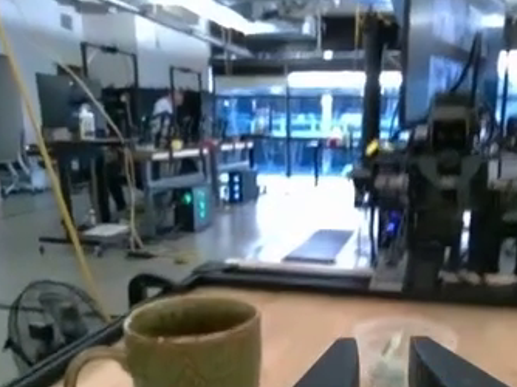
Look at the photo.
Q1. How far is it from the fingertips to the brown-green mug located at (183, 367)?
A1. Around 267 mm to the brown-green mug located at (183, 367).

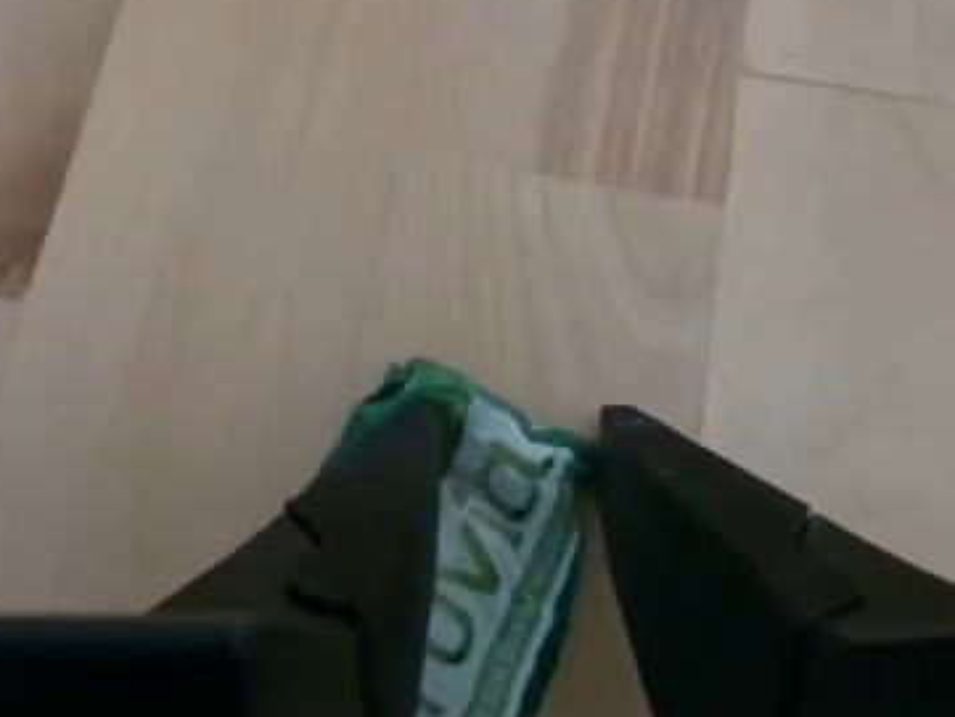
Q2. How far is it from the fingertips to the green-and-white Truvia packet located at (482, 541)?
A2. Around 18 mm to the green-and-white Truvia packet located at (482, 541).

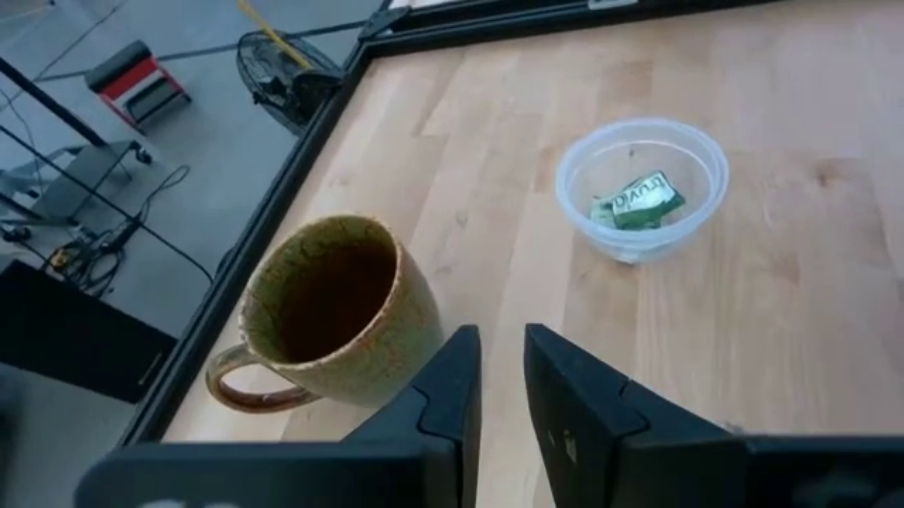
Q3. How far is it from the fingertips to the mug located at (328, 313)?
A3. Around 220 mm to the mug located at (328, 313).

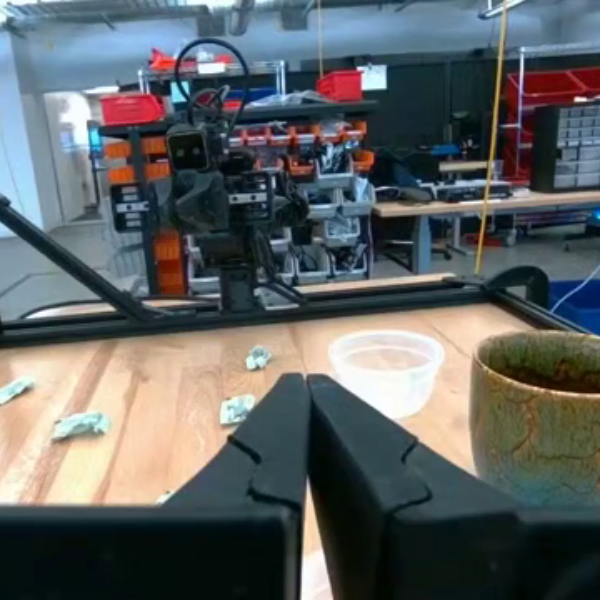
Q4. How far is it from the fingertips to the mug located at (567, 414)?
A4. Around 234 mm to the mug located at (567, 414).

